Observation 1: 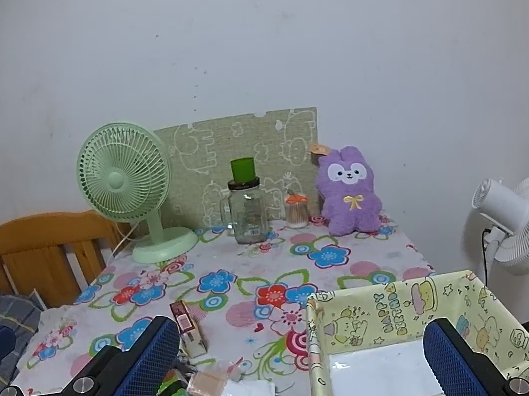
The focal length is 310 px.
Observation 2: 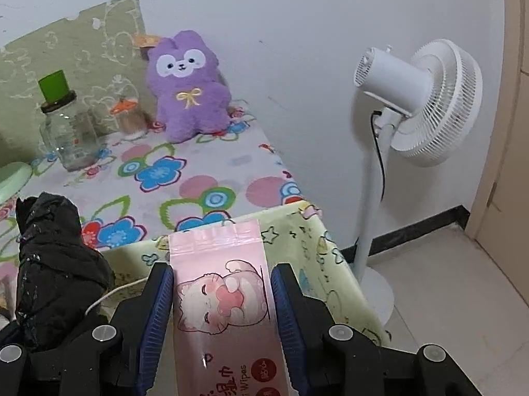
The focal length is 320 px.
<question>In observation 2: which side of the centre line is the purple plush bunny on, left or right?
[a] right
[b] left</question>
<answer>b</answer>
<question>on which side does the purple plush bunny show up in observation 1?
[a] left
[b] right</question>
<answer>b</answer>
